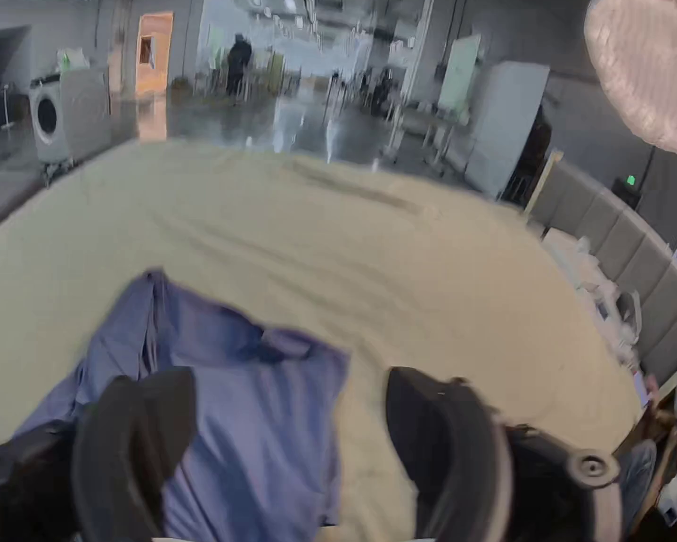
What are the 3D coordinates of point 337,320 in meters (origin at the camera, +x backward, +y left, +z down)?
(-0.376, 0.000, 0.070)

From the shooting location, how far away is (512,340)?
44.4cm

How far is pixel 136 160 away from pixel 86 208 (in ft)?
1.009

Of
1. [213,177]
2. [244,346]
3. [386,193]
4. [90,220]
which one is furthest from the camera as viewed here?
[386,193]

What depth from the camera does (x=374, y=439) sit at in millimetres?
260

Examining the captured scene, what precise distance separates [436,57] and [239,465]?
21.278 ft

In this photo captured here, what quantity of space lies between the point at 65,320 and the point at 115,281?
10.0 centimetres

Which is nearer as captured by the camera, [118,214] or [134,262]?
[134,262]

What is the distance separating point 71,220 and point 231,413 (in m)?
0.521

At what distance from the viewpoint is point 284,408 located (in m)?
0.244

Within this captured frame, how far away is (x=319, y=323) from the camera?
14.31 inches

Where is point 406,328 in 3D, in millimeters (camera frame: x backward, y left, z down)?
(-400, -106, 88)

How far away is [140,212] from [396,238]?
0.558m

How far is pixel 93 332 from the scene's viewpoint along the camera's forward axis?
23.6cm

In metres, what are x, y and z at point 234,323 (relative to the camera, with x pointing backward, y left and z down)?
(-0.309, 0.126, 0.066)

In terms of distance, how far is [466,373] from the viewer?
0.361 metres

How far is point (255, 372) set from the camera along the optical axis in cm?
26.3

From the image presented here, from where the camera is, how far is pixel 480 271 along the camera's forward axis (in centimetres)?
60.4

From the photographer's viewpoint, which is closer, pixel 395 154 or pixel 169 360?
pixel 169 360

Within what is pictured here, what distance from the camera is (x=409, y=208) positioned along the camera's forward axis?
761mm

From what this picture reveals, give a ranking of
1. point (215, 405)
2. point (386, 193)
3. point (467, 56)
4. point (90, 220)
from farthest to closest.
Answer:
point (467, 56) → point (386, 193) → point (90, 220) → point (215, 405)

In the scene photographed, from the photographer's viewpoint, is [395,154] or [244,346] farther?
[395,154]

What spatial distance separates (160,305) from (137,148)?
0.766 meters
